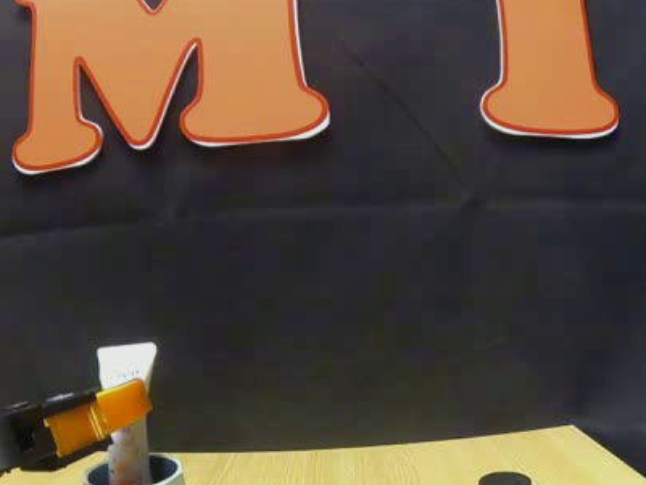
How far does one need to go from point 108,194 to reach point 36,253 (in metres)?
0.125

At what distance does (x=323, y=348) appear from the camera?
0.545 m

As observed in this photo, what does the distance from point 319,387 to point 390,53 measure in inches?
16.11

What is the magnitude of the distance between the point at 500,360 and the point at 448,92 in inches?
13.04

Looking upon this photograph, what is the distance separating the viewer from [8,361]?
1.844 feet

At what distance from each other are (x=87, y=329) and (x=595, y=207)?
58.6 cm

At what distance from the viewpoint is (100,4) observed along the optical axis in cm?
46.9

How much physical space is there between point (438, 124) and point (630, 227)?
0.246 meters

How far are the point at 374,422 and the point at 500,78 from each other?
452 mm

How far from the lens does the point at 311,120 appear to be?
48.9 cm

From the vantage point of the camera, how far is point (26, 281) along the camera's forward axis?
539 millimetres

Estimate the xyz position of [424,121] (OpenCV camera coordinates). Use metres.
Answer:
(0.098, -0.137, 0.490)

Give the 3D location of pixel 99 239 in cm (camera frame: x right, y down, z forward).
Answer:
(-24.3, -1.1, 52.7)

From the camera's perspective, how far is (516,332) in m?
0.532

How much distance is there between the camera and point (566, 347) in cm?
53.3

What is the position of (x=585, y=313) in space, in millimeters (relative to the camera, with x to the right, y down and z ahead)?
(295, 81, 522)

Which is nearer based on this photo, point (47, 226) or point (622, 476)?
point (622, 476)

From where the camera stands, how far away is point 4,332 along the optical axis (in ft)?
1.819

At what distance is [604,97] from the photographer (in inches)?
18.44
